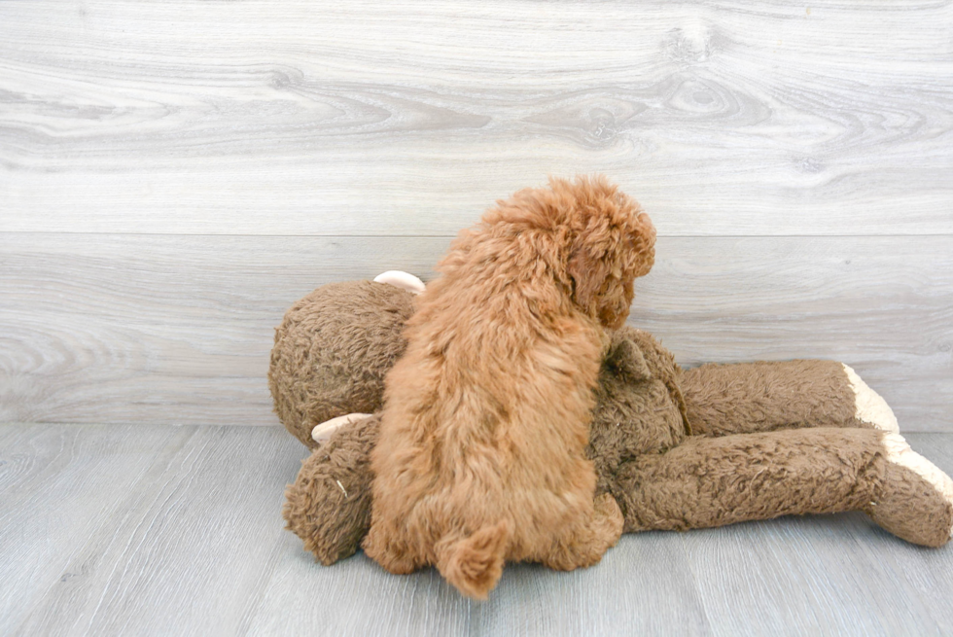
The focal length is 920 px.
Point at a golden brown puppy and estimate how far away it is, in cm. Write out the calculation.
Position in the image: (507, 391)
Edge pixels: (448, 578), (580, 178)
Span in the image = sqrt((580 - 448)^2 + (578 - 178)^2) = 421 px
Physical span: about 29.0 cm
Depth = focal length * physical span / span in the image = 920 * 29.0 / 421 = 63.4 cm
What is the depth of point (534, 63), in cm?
76.7
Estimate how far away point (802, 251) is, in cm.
80.4
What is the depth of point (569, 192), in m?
0.652
